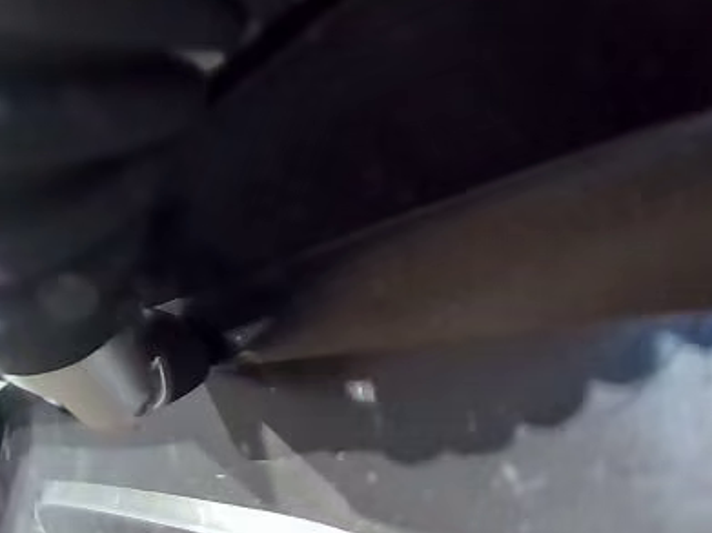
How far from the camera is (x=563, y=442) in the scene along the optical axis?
0.235 ft

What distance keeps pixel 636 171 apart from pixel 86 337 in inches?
2.89

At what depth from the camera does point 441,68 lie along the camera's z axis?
0.237 feet

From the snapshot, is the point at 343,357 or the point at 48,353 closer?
the point at 48,353

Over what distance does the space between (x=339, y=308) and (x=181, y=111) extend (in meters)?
0.04

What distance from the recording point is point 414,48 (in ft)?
0.23

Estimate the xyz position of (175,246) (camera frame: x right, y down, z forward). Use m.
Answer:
(-0.032, -0.003, 0.102)

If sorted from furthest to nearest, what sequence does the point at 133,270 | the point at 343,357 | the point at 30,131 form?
the point at 343,357 > the point at 133,270 > the point at 30,131

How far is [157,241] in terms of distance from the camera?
102 millimetres

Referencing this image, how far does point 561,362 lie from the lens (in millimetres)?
73

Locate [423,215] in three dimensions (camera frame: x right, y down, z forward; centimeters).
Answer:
(1.0, -0.7, 8.7)

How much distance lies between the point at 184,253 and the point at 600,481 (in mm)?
75

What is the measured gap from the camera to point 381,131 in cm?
8.0

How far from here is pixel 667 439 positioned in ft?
0.21

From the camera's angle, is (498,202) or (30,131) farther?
(498,202)

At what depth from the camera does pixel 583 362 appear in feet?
0.23

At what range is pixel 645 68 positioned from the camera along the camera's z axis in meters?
0.07

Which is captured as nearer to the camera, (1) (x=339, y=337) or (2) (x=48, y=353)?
(2) (x=48, y=353)

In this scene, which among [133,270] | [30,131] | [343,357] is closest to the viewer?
[30,131]

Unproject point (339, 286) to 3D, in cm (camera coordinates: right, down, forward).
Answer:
(-0.3, 0.4, 9.8)

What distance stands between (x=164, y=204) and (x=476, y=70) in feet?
0.17
